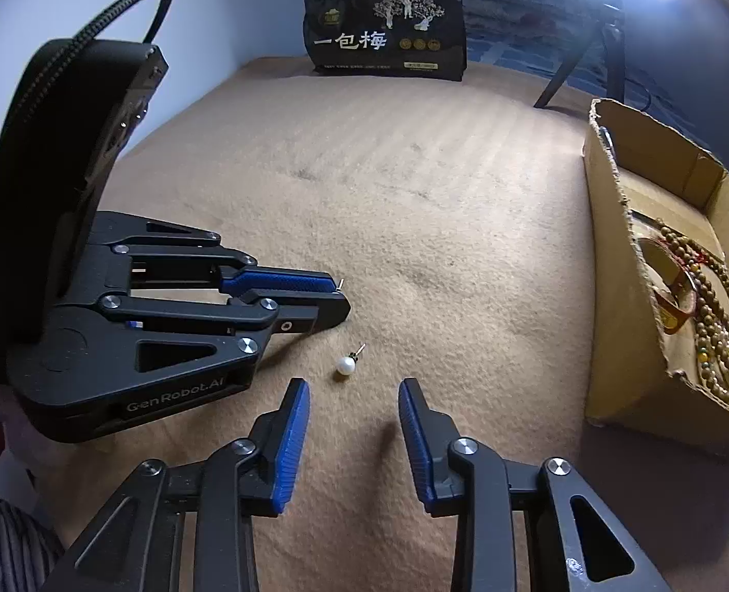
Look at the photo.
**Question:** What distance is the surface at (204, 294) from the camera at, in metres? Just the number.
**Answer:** 0.182

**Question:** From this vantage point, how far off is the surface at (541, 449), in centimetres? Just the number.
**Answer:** 10.9

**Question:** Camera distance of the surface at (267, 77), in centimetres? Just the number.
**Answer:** 45.8

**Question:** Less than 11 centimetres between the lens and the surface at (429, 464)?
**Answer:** Yes

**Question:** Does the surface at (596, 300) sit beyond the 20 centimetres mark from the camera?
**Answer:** No

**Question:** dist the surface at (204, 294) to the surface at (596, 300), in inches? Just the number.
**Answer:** 9.2

